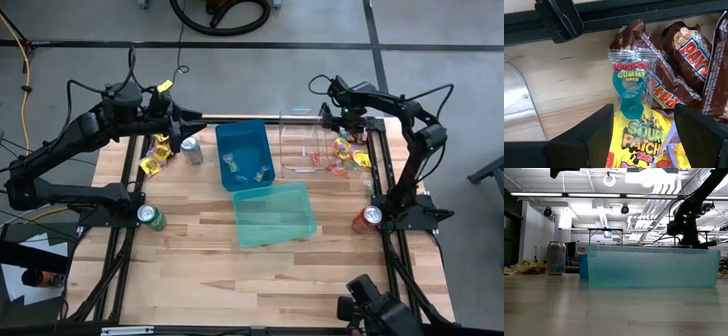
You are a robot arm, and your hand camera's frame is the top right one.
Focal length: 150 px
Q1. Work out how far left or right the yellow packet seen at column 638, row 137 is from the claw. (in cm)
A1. The sideways correction needed to align the end effector with the yellow packet seen at column 638, row 137 is 0.5 cm to the left.

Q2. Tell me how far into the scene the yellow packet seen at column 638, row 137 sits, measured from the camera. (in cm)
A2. The yellow packet seen at column 638, row 137 is at a depth of 13.4 cm.

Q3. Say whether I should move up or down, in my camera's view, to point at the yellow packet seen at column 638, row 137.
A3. For the fingers to point right at the yellow packet seen at column 638, row 137, the wrist-cam view says move down.

